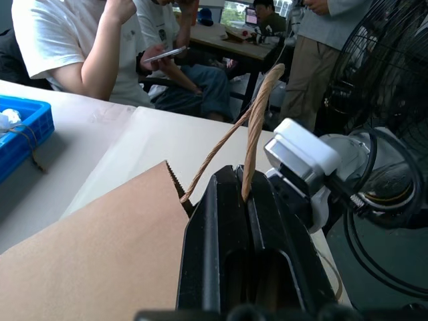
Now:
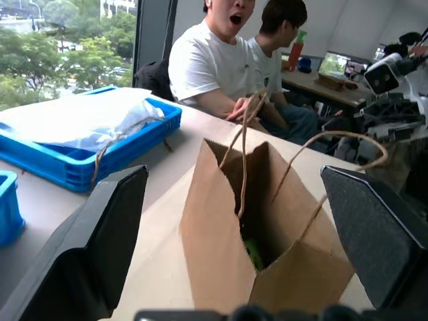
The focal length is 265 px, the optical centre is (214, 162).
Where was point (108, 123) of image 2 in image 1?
out of view
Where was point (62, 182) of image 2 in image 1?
out of view
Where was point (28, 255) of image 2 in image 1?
out of view
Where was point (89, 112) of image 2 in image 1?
out of view
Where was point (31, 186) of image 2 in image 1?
out of view
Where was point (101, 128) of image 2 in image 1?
out of view
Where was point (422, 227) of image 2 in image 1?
on the gripper
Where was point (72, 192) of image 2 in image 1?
out of view
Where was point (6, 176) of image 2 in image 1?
out of view
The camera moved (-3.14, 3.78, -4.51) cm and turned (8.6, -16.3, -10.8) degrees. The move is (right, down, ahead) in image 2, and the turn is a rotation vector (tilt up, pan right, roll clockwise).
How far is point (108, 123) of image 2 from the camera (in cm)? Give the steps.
Same point in image 1: out of view, so can't triangulate
Depth ≈ 44.6 cm
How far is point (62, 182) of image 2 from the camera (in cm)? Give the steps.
Same point in image 1: out of view, so can't triangulate
Depth ≈ 38.7 cm
